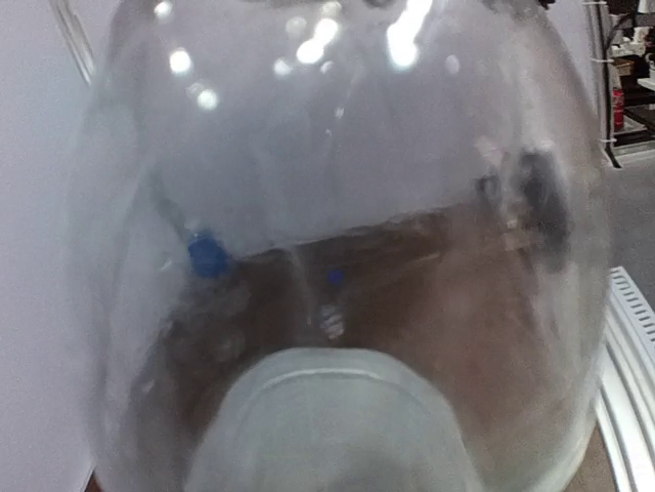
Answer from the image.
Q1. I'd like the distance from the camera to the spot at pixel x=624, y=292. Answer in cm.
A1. ~33.4 centimetres

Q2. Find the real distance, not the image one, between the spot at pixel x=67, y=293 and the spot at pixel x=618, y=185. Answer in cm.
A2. ~101.7 centimetres

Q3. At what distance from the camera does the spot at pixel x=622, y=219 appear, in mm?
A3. ~425 millimetres

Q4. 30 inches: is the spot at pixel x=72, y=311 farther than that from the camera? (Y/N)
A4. N

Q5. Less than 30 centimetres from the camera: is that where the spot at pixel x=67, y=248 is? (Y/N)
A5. N

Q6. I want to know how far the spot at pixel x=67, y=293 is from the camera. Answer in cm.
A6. ~47.0 centimetres

